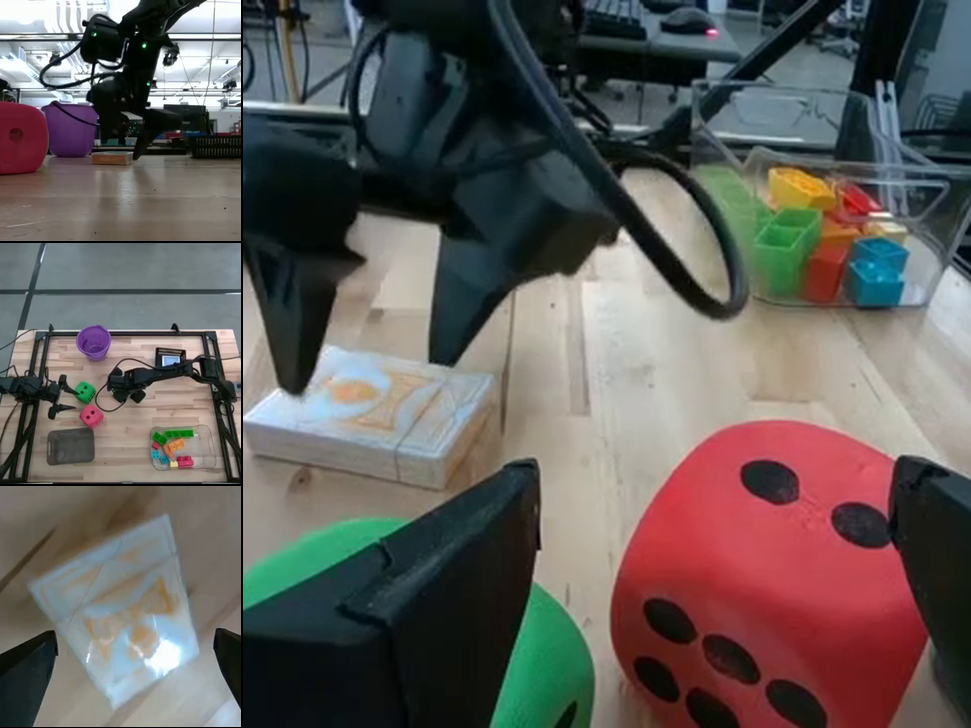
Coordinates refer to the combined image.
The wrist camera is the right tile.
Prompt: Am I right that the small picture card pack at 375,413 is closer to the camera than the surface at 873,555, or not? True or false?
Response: false

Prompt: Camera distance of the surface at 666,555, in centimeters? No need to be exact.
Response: roughly 17 cm

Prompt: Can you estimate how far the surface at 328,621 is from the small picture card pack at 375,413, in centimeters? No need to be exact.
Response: roughly 26 cm

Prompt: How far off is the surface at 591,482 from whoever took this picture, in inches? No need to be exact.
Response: roughly 12 in

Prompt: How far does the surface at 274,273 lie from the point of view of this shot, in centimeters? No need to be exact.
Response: roughly 26 cm

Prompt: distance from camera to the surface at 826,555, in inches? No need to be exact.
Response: roughly 6 in

